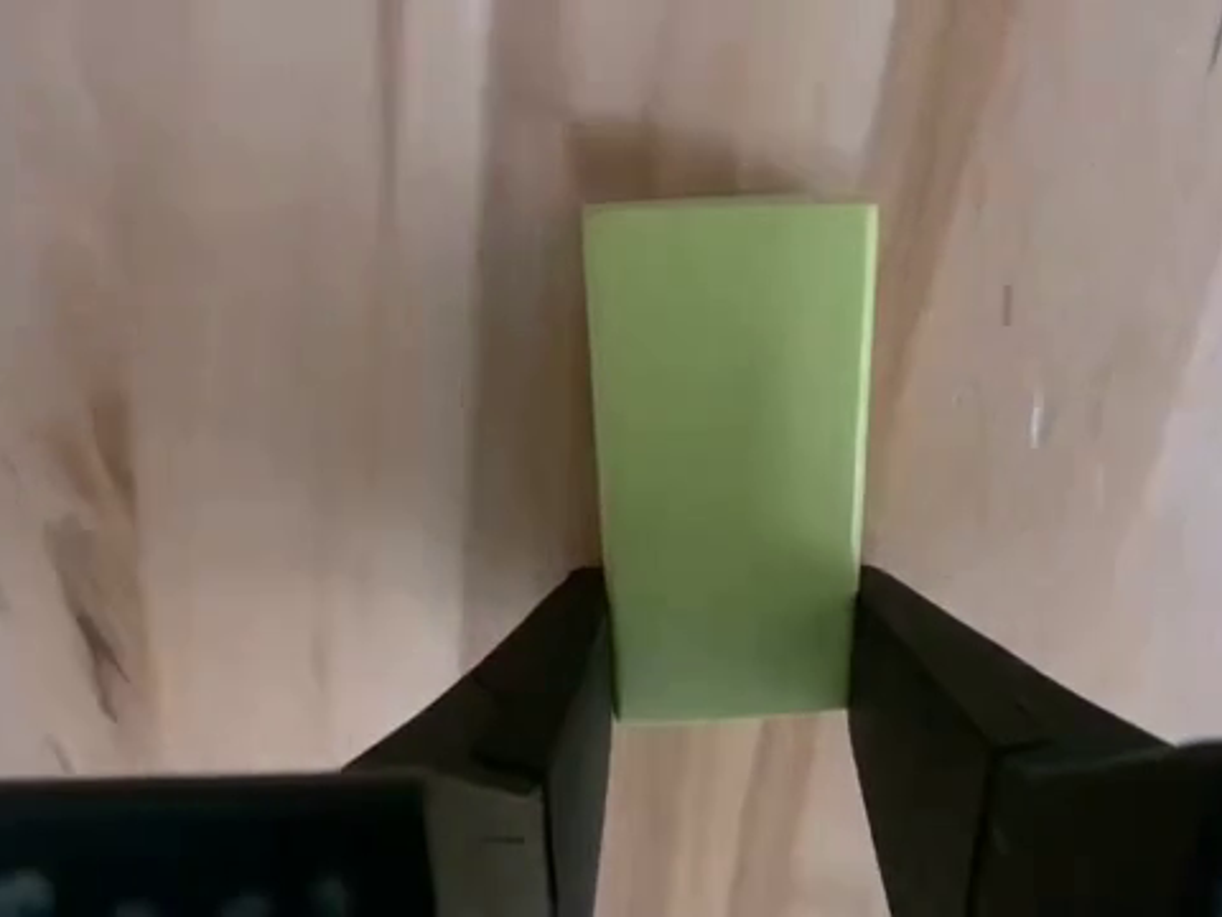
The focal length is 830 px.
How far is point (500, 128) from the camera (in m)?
0.094
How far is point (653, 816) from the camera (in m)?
0.124
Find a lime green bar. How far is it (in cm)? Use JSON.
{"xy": [731, 281], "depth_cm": 8.4}
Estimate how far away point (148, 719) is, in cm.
12.1
